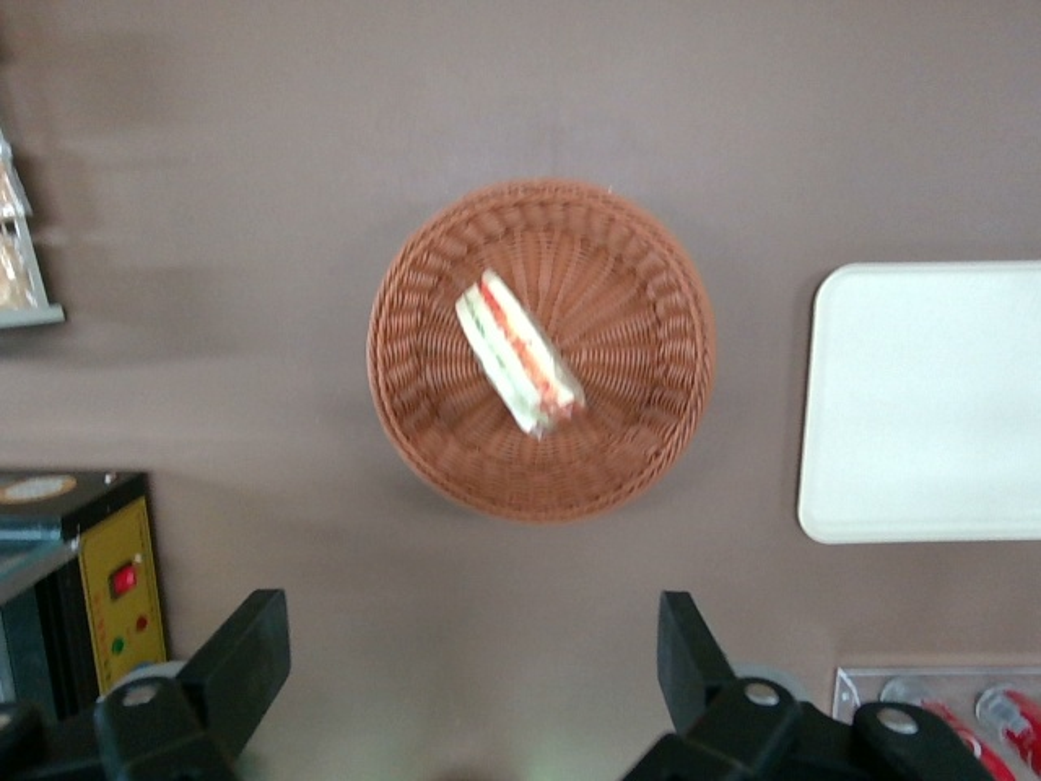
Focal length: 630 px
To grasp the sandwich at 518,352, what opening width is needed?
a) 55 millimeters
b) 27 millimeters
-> a
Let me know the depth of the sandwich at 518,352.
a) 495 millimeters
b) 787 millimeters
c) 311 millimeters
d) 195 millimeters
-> a
